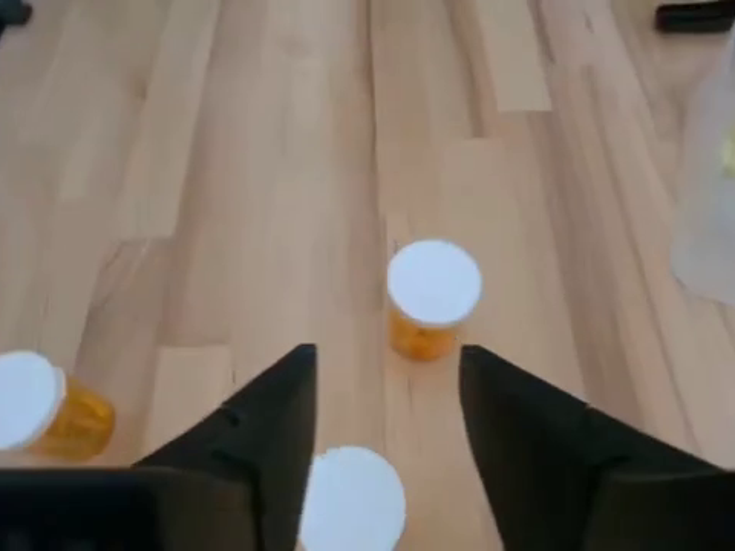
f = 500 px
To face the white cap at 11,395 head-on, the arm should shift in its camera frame down.
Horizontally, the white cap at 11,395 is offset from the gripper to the left.
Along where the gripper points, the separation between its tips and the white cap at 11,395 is 89 millimeters.
